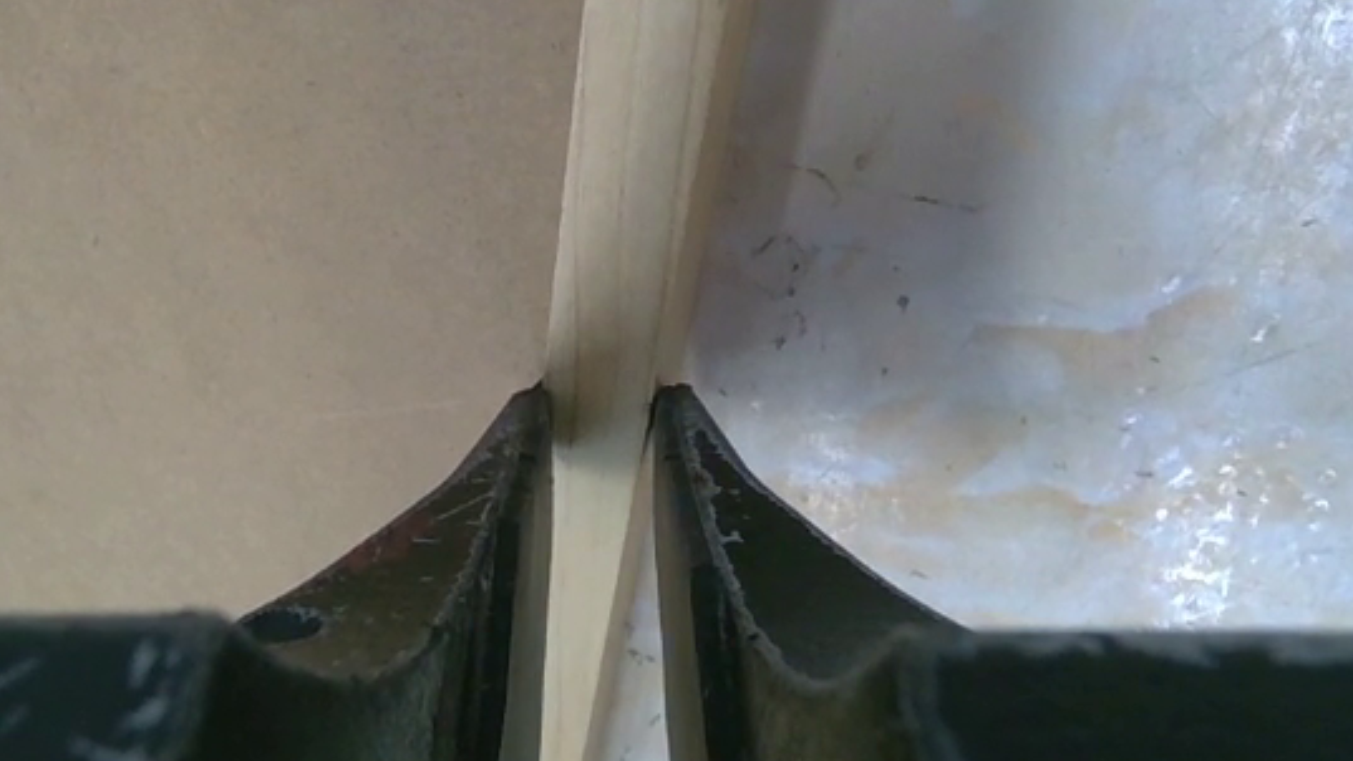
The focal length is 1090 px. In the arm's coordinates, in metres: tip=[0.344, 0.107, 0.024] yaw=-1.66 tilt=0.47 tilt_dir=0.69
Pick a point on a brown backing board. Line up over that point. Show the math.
Brown backing board: at (74, 11)
Spot straight below the gripper: (616, 391)
Gap right in the image ≈ -0.079 m
Gap up in the image ≈ 0.045 m
Image right, in the arm's axes = (cos(yaw), sin(yaw)) = (cos(-1.66), sin(-1.66)) = (-0.089, -0.996)
Image up, in the arm's axes = (-sin(yaw), cos(yaw)) = (0.996, -0.089)
Move = gap right · image right + gap up · image up = -0.079 · (-0.089, -0.996) + 0.045 · (0.996, -0.089) = (0.052, 0.075) m
Target = tip + move = (0.344, 0.107) + (0.052, 0.075) = (0.396, 0.182) m
Distance to move = √(0.052² + 0.075²) = 0.091 m
Already lined up (within 0.02 m)? 0.091 ≥ 0.02, so no
